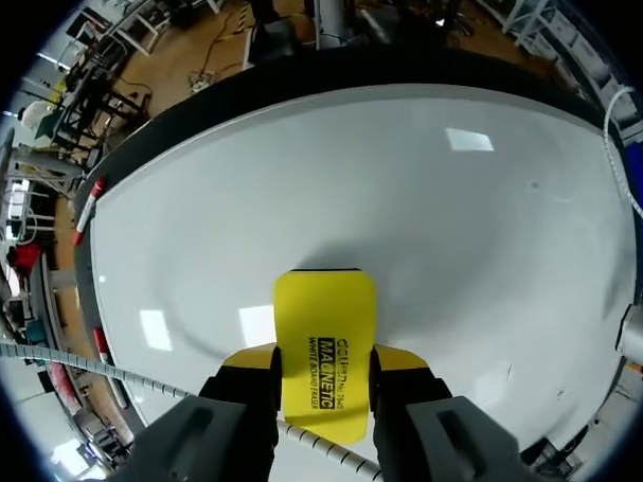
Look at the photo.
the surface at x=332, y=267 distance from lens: 13.6 cm
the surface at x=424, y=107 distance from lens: 13.1 cm
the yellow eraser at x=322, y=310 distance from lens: 9.3 cm
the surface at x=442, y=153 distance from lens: 12.8 cm
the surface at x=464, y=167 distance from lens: 12.6 cm
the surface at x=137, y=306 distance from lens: 16.3 cm
